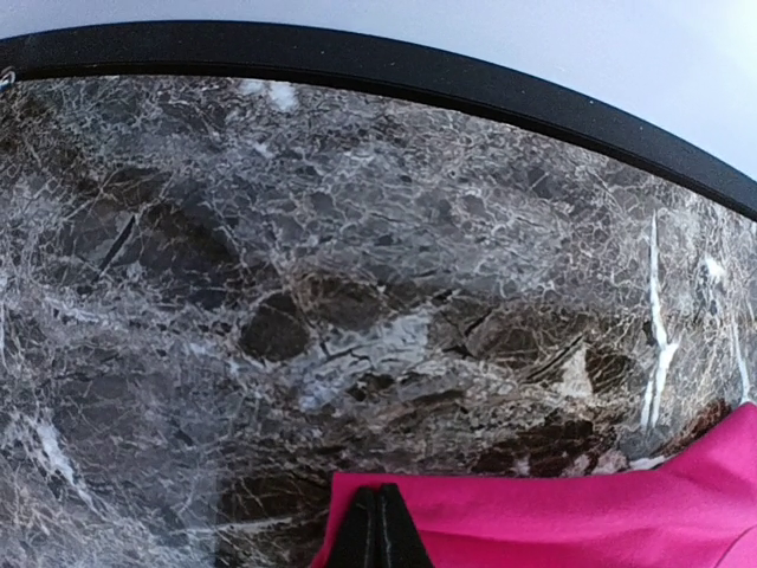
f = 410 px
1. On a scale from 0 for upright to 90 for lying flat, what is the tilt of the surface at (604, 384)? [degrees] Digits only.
90
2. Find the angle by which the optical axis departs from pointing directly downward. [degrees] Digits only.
9
